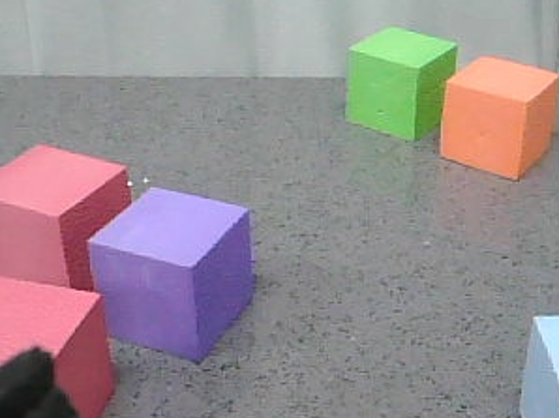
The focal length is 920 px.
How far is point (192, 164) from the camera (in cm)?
65.1
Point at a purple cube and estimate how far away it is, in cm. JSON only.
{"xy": [175, 272], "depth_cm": 44.4}
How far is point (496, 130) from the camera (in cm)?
62.8
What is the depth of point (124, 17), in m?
0.749
